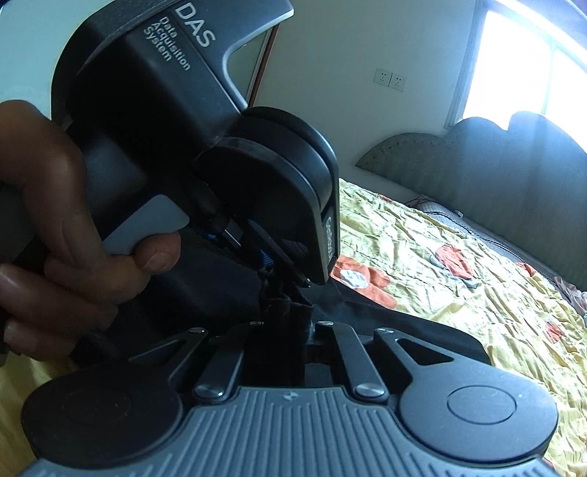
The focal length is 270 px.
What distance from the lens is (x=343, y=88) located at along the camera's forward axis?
136.5 cm

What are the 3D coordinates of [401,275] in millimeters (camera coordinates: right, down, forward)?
(139, 29, 331)

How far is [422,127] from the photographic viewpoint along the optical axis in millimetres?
1259

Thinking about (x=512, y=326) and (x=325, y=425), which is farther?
(x=512, y=326)

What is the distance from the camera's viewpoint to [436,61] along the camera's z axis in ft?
3.588

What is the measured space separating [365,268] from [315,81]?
151.1 centimetres

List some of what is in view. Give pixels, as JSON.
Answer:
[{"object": "black pants", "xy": [405, 327]}, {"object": "bright window", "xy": [532, 66]}]

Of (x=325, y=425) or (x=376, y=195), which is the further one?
(x=376, y=195)

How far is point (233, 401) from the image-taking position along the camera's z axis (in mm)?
52

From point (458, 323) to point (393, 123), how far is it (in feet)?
4.502

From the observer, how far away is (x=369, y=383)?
0.197 ft

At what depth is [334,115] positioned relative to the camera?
4.732 feet

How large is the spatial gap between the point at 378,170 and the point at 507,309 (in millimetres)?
1229

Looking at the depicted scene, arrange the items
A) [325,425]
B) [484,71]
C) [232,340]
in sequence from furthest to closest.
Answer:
[484,71], [232,340], [325,425]

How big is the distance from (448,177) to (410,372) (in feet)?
4.917

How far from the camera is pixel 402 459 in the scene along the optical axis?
3.6cm

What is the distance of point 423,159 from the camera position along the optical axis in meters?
1.294

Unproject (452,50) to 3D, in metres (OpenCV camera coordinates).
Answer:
(0.901, -1.143, 1.023)
